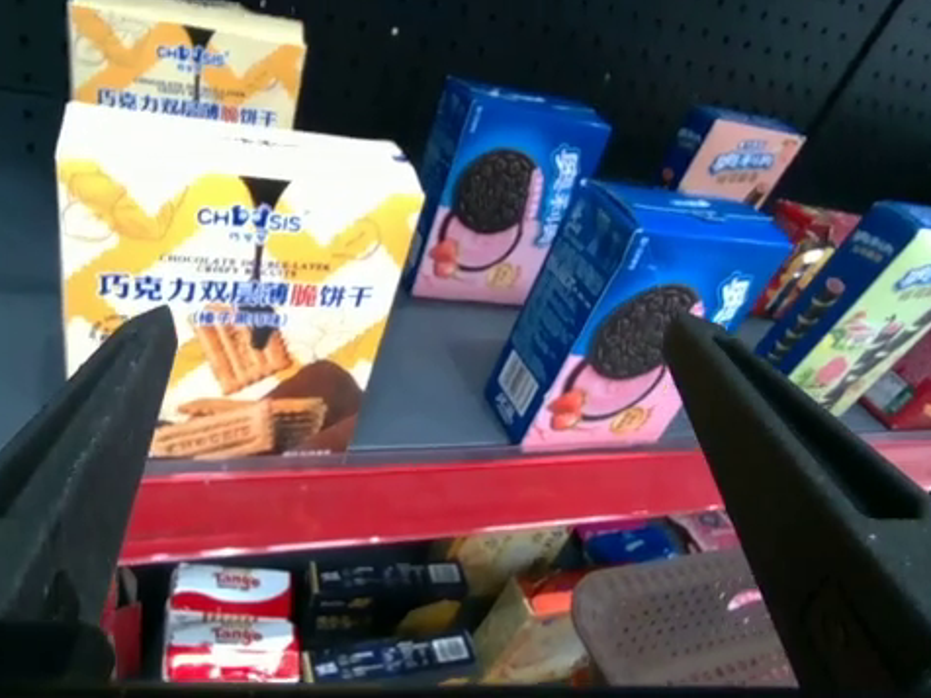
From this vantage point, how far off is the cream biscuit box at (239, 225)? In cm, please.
21.2 centimetres
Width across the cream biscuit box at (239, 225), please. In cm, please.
11.6 centimetres
